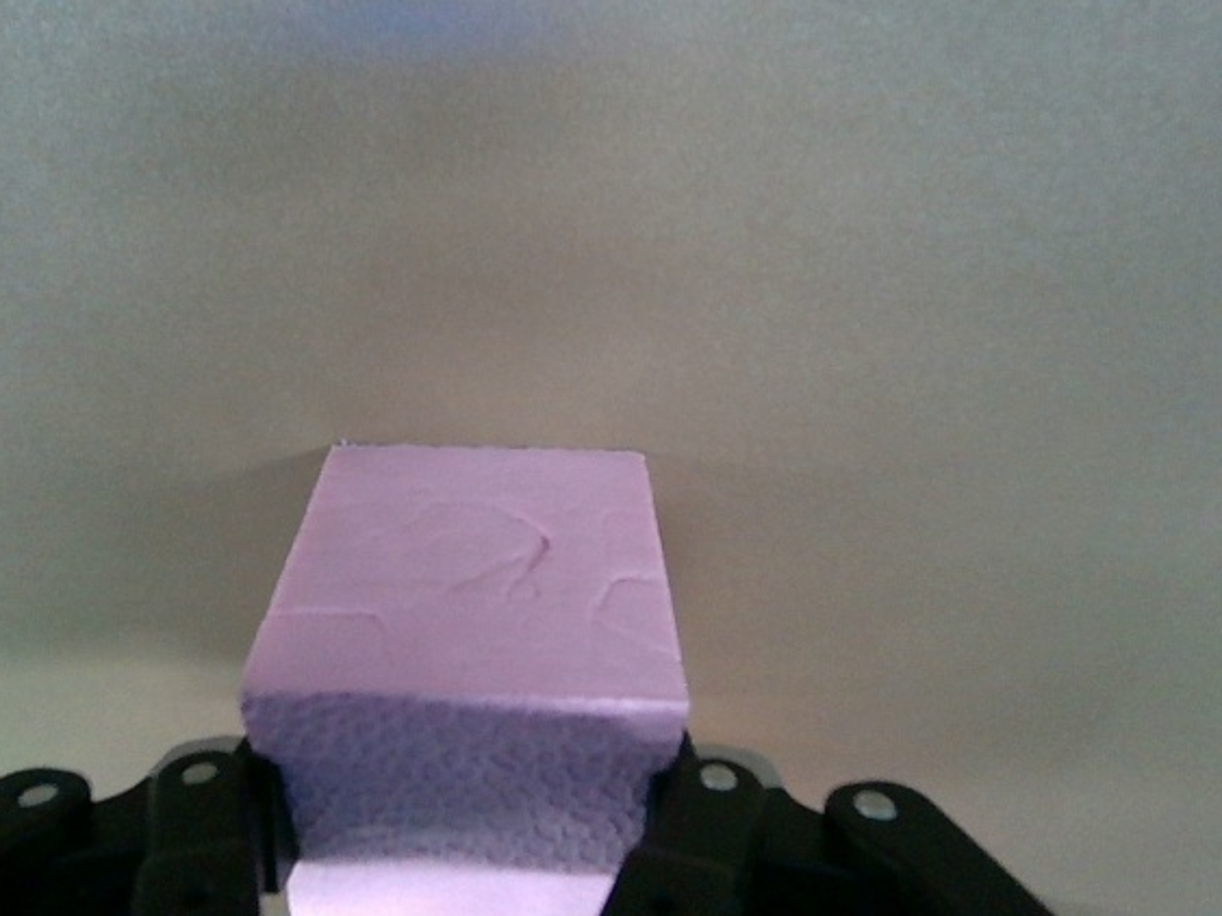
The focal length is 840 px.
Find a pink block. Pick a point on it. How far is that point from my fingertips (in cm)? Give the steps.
Where the fingertips would meet: at (481, 724), depth: about 16.4 cm
Pink block: at (467, 689), depth: about 10.9 cm
Ahead = object depth - fingertip depth = 10.9 - 16.4 = -5.5 cm
Right of the fingertips: about 0.2 cm
Down from the fingertips: about -2.6 cm
Distance = sqrt(ahead^2 + right^2 + down^2) = sqrt((-5.5)^2 + 0.2^2 + (-2.6)^2) = 6.1 cm
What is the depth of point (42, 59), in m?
0.13
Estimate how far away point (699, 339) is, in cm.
14.7
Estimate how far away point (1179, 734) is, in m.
0.20
